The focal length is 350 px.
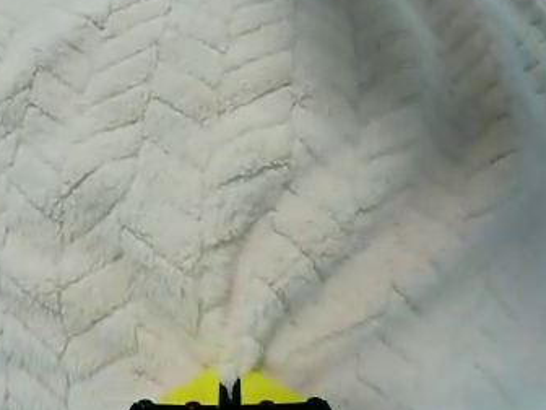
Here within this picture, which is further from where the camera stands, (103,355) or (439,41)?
(439,41)

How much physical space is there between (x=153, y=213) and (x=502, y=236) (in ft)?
0.456

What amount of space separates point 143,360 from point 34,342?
0.041 metres

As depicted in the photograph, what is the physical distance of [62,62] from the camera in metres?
0.111

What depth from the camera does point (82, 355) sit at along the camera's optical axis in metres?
0.094

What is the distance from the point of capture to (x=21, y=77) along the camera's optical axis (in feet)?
0.348

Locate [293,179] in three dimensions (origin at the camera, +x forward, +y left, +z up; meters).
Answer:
(0.117, -0.007, 0.009)

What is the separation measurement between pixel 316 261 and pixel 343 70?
0.244 ft

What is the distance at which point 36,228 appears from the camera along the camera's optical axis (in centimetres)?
9.9

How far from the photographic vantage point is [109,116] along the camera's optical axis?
0.365 ft

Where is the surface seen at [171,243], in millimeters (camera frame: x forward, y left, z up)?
(105, 32, -12)

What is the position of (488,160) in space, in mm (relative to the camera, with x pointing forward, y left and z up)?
(131, -96, 22)

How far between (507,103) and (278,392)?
0.550ft

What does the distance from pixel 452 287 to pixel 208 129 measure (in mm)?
108

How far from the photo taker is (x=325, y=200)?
0.117m

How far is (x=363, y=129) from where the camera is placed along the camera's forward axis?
0.123 metres

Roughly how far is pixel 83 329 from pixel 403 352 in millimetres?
113

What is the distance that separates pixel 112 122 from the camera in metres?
0.111

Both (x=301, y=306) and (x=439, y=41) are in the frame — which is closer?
(x=301, y=306)

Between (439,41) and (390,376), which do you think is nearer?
(390,376)

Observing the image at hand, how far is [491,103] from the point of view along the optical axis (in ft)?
0.456
